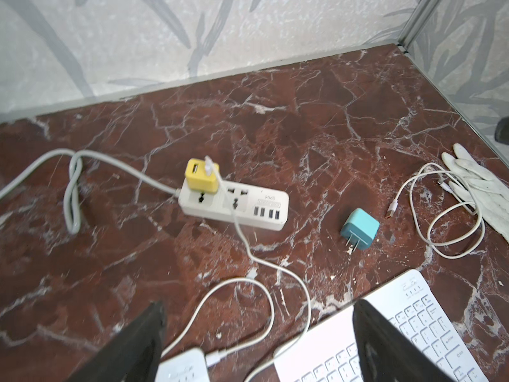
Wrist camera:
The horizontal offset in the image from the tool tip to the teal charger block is 0.15 meters right.
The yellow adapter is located 0.21 meters from the end effector's fingertips.
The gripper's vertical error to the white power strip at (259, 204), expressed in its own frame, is 0.07 meters down.
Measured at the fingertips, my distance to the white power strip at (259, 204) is 0.22 meters.
